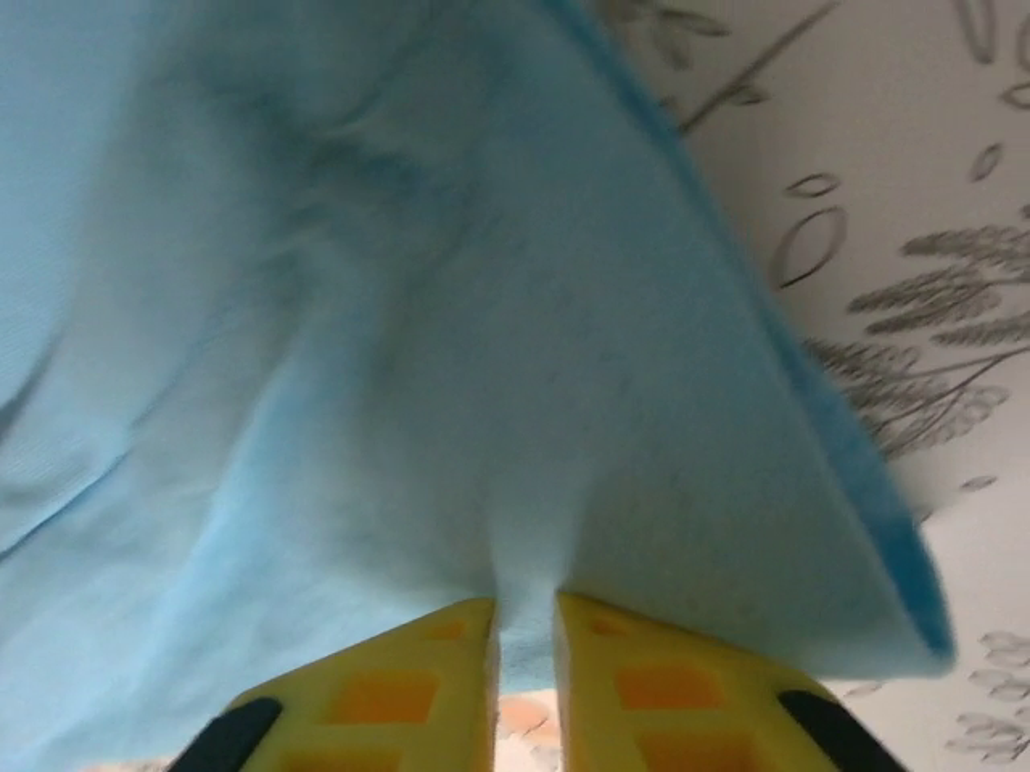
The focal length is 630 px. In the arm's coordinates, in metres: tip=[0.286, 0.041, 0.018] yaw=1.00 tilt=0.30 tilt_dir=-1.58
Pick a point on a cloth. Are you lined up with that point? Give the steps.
Cloth: at (403, 312)
Going straight down, the gripper lands at: (532, 608)
Error right in the picture ≈ -0.017 m
Error up in the picture ≈ 0.047 m
Picture right, in the arm's axes = (cos(yaw), sin(yaw)) = (cos(1.00), sin(1.00)) = (0.540, 0.841)
Picture up, in the arm's axes = (-sin(yaw), cos(yaw)) = (-0.841, 0.540)
Move = error right × picture right + error up × picture up = -0.017 × (0.540, 0.841) + 0.047 × (-0.841, 0.540) = (-0.049, 0.011) m
New position = tip + move = (0.286, 0.041) + (-0.049, 0.011) = (0.237, 0.052) m
Distance to move = √((-0.049)² + 0.011²) = 0.050 m
Lined up (within 0.02 m)? 0.050 ≥ 0.02, so no
